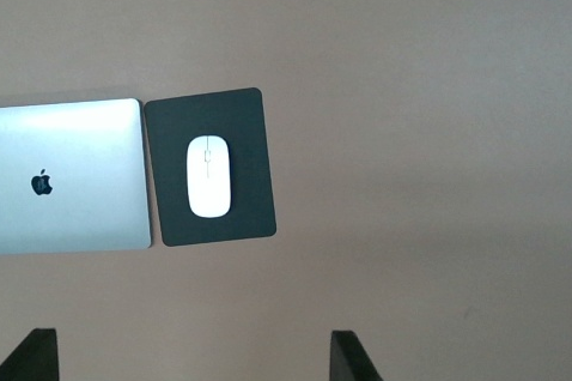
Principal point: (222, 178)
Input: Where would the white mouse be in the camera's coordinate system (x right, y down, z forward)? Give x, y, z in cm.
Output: -1.7, 2.5, 63.1
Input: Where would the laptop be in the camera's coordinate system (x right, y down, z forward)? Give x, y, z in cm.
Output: -24.9, 0.0, 65.7
